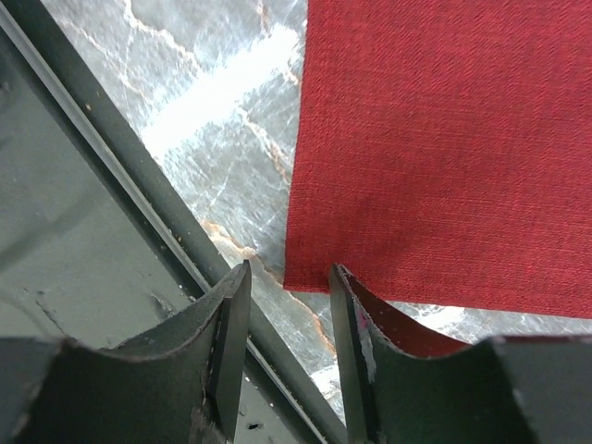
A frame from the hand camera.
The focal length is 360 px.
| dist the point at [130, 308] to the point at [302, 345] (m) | 0.080 |
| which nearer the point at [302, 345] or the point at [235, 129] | point at [235, 129] |
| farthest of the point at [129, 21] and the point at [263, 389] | point at [263, 389] |
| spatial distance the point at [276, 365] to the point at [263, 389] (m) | 0.014 |
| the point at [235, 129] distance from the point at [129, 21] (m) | 0.056 |
